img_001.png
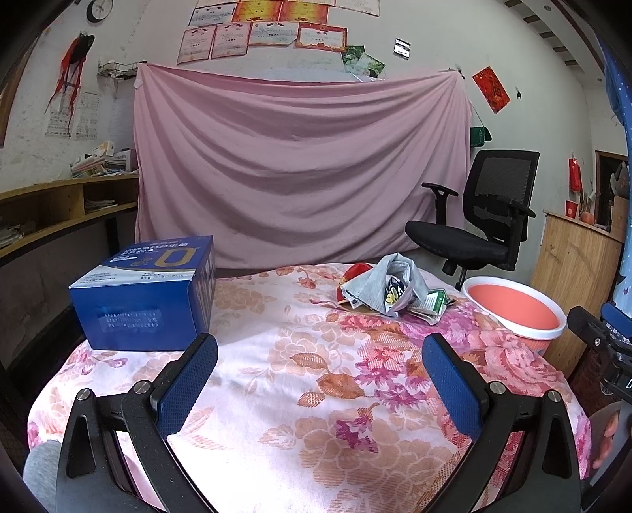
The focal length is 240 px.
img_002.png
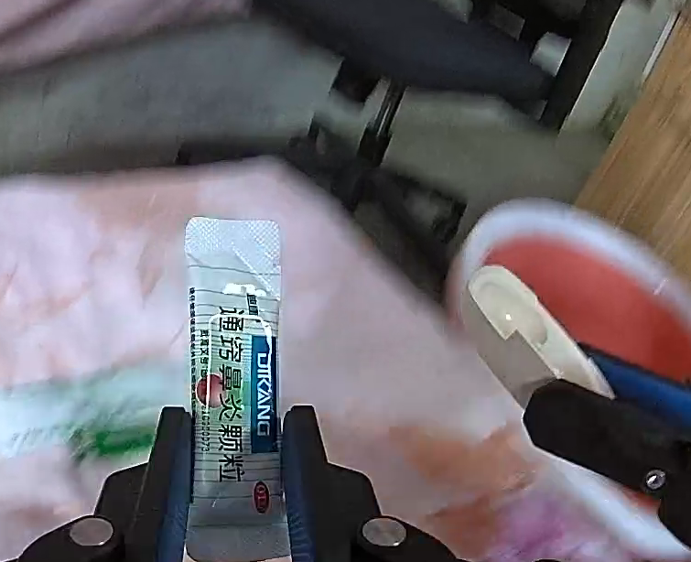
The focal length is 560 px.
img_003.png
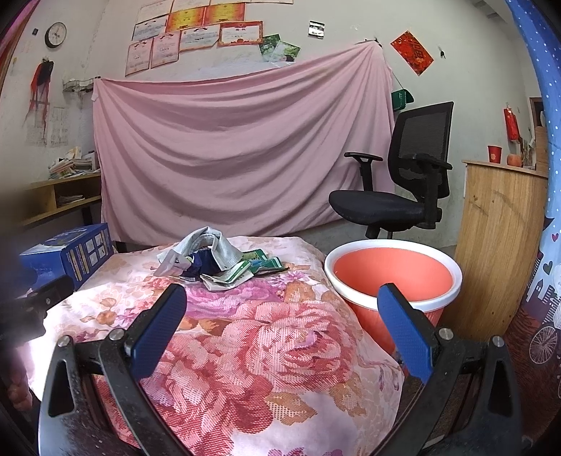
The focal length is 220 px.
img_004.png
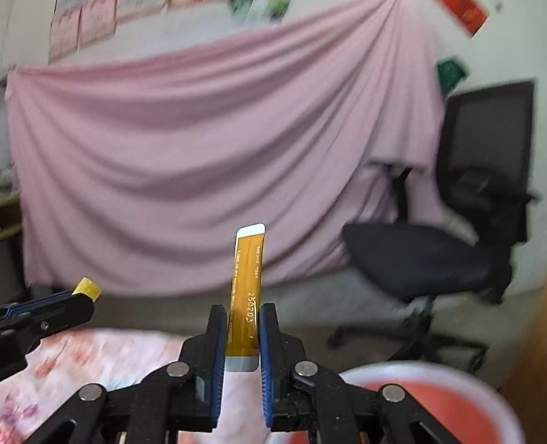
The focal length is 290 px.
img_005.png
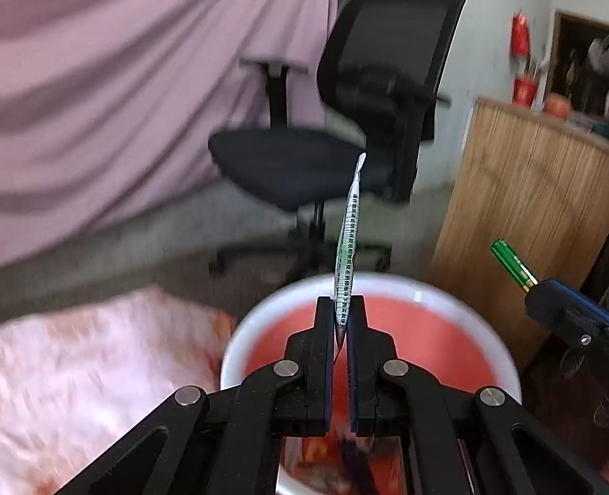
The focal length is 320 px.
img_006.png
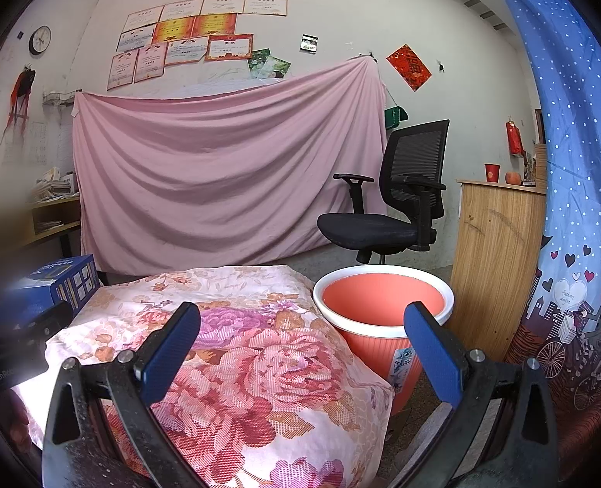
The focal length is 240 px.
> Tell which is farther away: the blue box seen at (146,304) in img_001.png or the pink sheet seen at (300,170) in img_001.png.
The farther one is the pink sheet.
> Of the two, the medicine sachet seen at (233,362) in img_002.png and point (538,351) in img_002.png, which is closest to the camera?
The medicine sachet seen at (233,362) in img_002.png, it seems.
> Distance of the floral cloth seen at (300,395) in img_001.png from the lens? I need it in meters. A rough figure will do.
It's about 0.16 m away.
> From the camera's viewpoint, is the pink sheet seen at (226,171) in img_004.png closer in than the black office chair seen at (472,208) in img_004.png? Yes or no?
no
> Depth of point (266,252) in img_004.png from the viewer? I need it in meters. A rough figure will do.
Its depth is about 1.03 m.
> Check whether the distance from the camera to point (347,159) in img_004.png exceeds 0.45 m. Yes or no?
yes
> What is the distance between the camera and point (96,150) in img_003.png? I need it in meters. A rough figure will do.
I'd say 0.91 m.
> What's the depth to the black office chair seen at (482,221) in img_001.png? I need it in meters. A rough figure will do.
1.04 m or so.
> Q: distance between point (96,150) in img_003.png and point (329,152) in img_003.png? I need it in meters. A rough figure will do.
Close to 1.37 m.
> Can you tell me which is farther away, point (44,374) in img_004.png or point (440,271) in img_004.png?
Point (440,271) in img_004.png is the more distant one.
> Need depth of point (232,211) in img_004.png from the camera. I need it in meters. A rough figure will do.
Roughly 1.01 m from the viewpoint.
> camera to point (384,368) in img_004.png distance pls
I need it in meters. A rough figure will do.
Its depth is about 0.30 m.
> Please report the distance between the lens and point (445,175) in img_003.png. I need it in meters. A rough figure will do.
Around 0.68 m.
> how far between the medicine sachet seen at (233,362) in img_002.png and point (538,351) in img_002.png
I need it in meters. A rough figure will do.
About 0.08 m apart.
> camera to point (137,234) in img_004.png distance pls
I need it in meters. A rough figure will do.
Approximately 1.00 m.
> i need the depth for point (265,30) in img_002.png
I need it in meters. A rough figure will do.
Looks like 1.10 m.
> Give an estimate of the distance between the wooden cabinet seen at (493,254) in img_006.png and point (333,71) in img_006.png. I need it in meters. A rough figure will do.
Somewhere around 1.26 m.
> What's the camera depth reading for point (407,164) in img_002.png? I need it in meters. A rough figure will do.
1.44 m from the camera.
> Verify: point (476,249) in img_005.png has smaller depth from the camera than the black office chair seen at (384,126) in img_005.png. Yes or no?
yes
